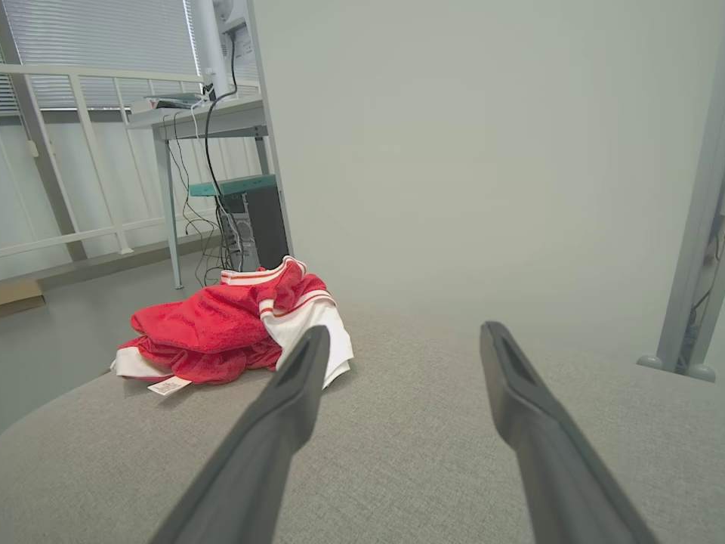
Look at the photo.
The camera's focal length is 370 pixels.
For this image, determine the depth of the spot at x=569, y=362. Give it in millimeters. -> approximately 372 millimeters
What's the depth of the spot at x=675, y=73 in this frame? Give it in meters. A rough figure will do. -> approximately 0.48 meters
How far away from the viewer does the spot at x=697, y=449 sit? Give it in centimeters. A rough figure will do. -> approximately 23 centimeters
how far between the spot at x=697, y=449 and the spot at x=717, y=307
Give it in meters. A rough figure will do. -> approximately 0.40 meters
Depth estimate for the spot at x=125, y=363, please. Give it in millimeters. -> approximately 412 millimeters
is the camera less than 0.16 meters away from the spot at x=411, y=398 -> no
